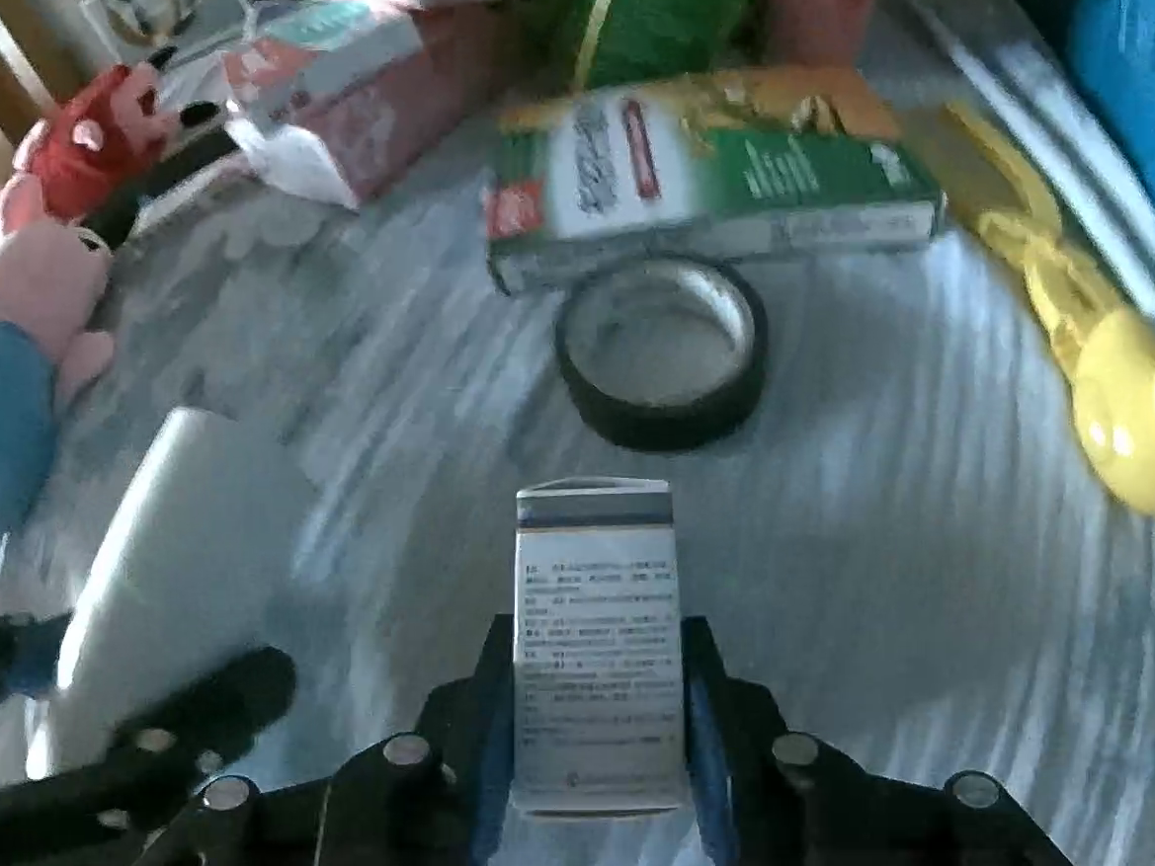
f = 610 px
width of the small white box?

approx. 29 mm

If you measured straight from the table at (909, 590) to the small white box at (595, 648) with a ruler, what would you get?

approx. 78 mm

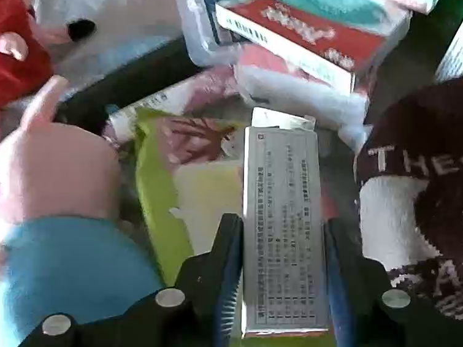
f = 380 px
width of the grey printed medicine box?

approx. 25 mm

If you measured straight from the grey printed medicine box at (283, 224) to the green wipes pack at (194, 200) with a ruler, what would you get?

approx. 77 mm

